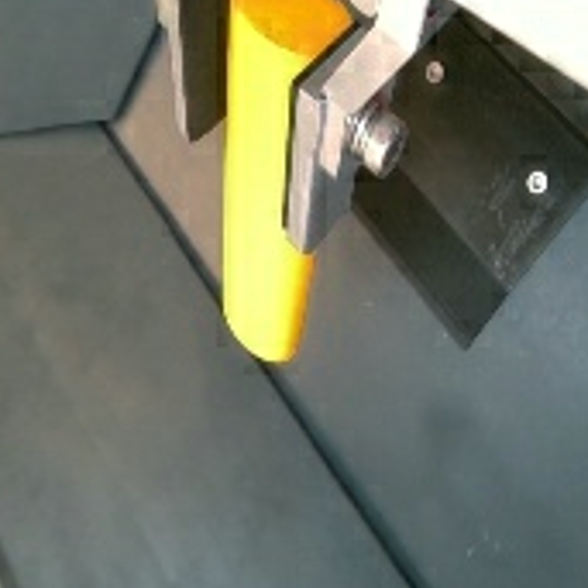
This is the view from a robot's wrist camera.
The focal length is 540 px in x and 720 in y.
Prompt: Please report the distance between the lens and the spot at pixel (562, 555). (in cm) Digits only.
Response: 34.0

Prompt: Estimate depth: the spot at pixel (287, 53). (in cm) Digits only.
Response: 11.9

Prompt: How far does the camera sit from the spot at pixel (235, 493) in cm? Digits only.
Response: 37.3

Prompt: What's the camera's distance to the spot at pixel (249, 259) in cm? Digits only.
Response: 16.5

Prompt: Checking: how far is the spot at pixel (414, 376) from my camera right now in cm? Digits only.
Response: 36.5

